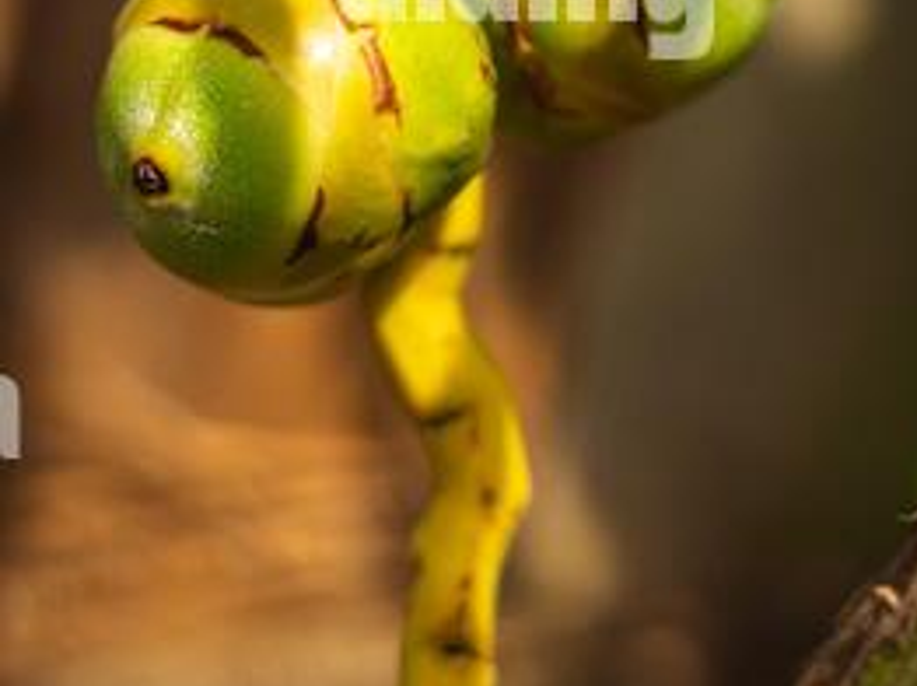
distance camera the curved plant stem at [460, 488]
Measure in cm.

32.6

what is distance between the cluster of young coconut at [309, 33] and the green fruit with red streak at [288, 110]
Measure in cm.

0.6

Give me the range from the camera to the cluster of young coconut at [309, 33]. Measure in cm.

29.7

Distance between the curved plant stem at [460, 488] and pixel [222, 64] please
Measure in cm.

4.9

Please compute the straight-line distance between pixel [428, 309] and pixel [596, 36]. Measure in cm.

2.7

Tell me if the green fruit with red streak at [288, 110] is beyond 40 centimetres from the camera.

No

